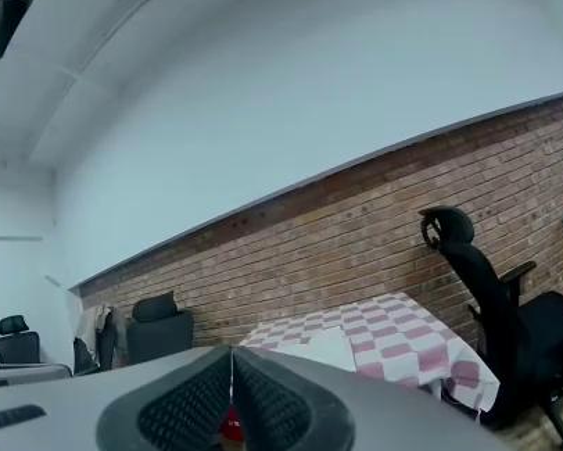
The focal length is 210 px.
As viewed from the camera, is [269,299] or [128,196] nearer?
[269,299]

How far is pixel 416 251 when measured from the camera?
1026 millimetres

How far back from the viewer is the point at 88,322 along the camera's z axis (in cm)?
110.6

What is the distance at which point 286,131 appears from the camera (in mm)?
1097

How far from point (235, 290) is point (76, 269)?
1893 mm

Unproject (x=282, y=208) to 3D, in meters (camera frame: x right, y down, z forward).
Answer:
(0.006, -0.095, 1.210)

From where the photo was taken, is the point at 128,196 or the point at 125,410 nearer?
the point at 125,410

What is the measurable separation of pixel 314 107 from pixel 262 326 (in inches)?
47.73

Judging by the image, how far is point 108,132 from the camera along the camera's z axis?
4.965 ft

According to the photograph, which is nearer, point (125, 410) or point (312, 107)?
point (125, 410)

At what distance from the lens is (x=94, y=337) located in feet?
3.46

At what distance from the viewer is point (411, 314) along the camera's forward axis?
70.6 cm

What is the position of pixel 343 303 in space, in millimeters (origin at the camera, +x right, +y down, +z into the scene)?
(338, 404, 1086)

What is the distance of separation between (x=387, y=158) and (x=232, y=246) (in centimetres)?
101.1

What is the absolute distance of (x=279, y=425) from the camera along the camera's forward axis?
0.06 meters

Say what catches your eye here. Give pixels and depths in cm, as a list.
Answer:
- table [416, 336]: 54.7 cm

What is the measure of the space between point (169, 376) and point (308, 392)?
0.05 m

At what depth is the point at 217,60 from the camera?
1.25 metres
